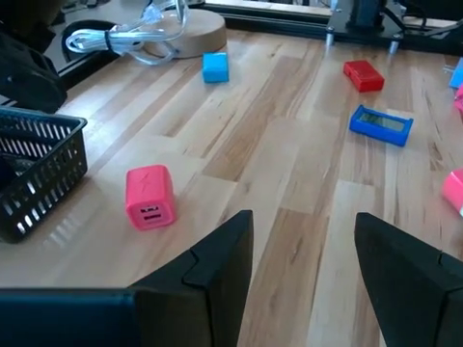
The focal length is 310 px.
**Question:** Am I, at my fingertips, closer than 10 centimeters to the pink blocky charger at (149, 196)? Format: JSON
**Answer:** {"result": false}

